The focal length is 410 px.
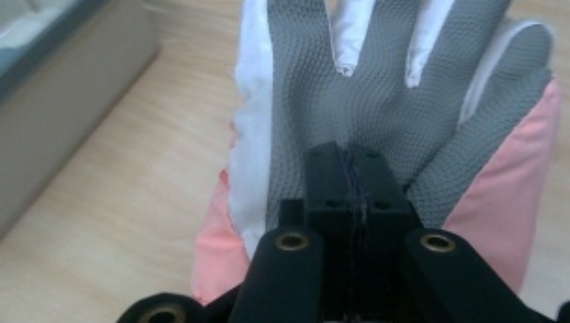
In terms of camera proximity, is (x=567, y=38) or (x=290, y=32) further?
(x=567, y=38)

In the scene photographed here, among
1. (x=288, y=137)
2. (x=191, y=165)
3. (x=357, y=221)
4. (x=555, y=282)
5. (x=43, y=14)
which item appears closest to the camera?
(x=357, y=221)

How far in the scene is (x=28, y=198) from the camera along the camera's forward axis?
29.0 cm

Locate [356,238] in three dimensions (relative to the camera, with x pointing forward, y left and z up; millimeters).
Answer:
(82, -15, -16)

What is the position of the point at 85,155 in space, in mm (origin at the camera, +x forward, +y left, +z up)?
(312, 151, 4)

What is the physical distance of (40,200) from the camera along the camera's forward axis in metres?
0.296

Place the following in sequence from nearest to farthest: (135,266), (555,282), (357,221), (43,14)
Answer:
(357,221) → (555,282) → (135,266) → (43,14)

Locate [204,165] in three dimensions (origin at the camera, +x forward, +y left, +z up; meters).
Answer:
(0.293, 0.057, -0.003)

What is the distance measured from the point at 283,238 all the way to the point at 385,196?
2.4cm

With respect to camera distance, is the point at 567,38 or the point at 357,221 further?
the point at 567,38

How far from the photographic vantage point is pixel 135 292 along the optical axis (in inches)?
9.79

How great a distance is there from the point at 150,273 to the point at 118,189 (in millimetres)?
71

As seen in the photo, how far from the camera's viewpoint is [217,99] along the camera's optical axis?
0.326 meters

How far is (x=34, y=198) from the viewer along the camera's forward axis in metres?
0.295

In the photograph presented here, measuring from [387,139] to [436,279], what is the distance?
0.280 ft

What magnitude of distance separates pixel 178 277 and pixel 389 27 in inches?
7.43

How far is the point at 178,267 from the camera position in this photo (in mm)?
253

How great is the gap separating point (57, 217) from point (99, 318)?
3.32 inches

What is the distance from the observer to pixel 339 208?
82mm

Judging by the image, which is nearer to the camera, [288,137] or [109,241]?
[288,137]

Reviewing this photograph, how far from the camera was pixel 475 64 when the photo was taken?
0.151 m

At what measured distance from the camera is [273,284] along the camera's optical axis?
6.2 centimetres
